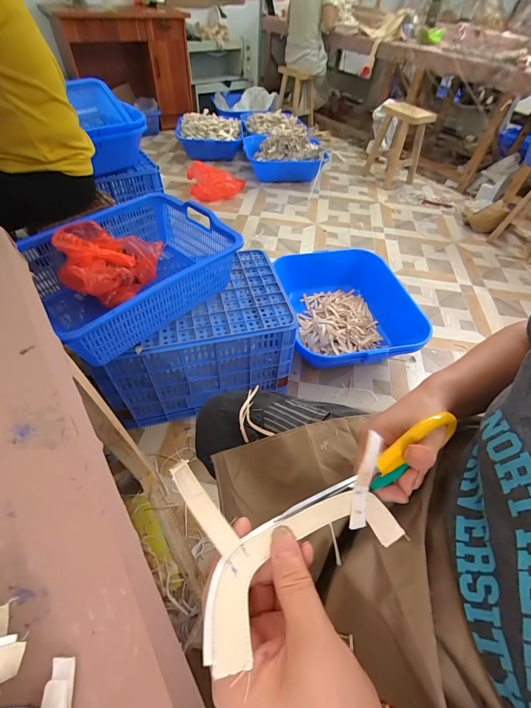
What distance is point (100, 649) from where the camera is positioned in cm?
21.3

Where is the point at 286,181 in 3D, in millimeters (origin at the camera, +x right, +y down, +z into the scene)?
(150, -1261, 2263)

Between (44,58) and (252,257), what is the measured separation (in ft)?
2.21

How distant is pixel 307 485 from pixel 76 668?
0.28m

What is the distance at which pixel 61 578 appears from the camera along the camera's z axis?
0.24 m

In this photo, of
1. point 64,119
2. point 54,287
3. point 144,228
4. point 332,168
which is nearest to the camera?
point 64,119

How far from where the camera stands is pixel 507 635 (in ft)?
0.61

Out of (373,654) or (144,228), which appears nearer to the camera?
(373,654)

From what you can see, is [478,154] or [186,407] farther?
[478,154]

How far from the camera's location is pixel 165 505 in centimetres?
81.0

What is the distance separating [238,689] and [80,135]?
1082 millimetres

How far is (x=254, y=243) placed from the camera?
1.85 metres

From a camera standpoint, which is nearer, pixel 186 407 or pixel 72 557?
pixel 72 557

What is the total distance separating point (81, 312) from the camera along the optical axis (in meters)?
0.91

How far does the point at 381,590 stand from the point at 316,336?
3.326ft

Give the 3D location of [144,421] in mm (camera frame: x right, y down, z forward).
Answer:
(-405, 225, 1035)

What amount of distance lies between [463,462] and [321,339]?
948 millimetres

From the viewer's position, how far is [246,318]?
0.90 metres

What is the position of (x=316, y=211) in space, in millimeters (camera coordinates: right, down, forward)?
(335, -929, 2027)

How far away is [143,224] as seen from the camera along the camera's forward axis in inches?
38.82

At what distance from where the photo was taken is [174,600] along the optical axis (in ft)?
2.51

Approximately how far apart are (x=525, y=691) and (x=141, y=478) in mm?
830

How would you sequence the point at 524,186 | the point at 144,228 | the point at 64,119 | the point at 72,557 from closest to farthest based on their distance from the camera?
the point at 72,557
the point at 64,119
the point at 144,228
the point at 524,186
